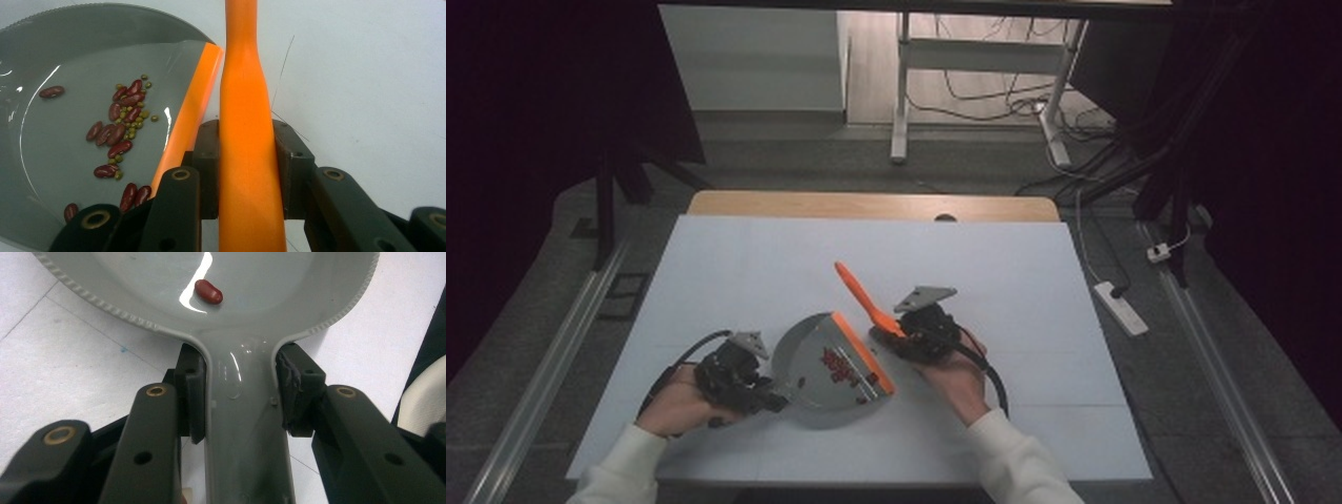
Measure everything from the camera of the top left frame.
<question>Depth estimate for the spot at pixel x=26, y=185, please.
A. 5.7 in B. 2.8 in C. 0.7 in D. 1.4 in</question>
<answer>A.</answer>
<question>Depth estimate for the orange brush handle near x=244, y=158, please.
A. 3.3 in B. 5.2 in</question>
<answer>A.</answer>
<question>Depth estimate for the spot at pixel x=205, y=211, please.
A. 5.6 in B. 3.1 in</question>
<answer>B.</answer>
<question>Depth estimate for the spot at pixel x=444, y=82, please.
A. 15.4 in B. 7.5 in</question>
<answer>B.</answer>
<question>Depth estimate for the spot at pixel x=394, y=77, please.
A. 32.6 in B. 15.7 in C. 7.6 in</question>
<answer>C.</answer>
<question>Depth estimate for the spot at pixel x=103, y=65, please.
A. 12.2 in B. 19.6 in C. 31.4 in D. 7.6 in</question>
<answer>D.</answer>
